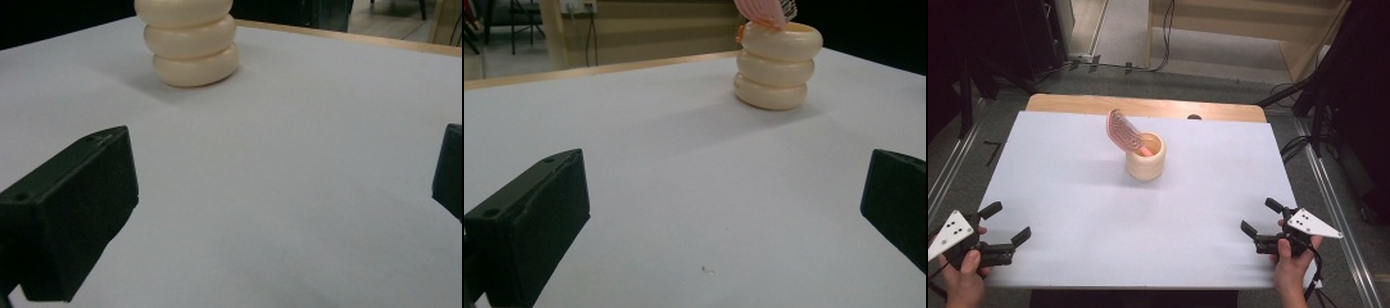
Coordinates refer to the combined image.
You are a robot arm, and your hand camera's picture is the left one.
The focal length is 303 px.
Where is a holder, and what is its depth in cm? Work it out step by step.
Pixel: (192, 32)
Edge pixels: (145, 36), (234, 26)
Size in pixels = √((234 - 145)² + (36 - 26)²) = 90 px
Actual size ≈ 9.5 cm
Distance from the camera = focal length · actual size / size in pixels = 303 · 9.5 / 90 = 32.0 cm
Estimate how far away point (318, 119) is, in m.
0.27
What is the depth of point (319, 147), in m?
0.23
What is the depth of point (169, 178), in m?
0.22
